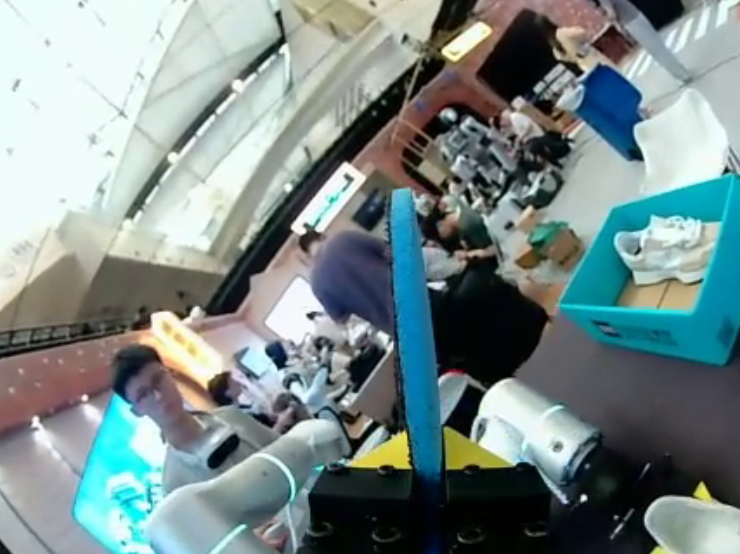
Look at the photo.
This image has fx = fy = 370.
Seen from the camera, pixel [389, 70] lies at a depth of 6.6 m.
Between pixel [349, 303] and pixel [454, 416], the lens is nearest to pixel [454, 416].
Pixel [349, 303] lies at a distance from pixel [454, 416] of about 1.0 m.
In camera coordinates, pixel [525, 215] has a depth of 3.9 m.
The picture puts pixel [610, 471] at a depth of 0.3 m.
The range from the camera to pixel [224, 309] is 7.5 m.
